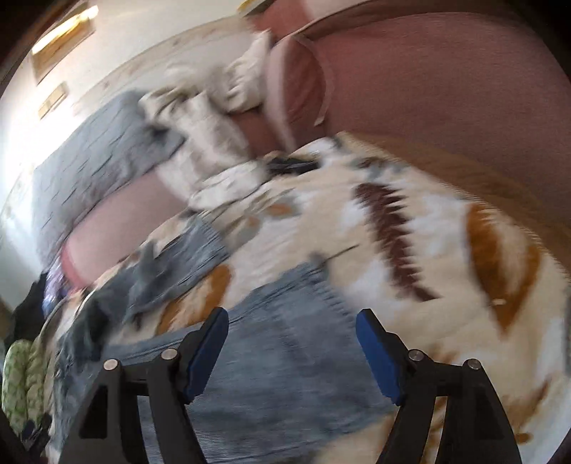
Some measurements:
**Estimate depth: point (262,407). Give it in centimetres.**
Estimated at 14.2 cm.

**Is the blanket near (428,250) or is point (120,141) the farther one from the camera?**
Point (120,141) is the farther one.

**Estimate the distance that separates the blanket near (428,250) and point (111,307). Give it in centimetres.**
Approximately 44.7 cm.

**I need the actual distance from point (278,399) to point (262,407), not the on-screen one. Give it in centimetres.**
Best guess: 1.5 cm.

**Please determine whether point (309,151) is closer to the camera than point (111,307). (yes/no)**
No.

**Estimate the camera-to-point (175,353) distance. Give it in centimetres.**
About 6.8 cm.

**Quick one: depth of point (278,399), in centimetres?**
14.5 cm from the camera.

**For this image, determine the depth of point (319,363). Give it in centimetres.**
I'd estimate 15.8 cm.

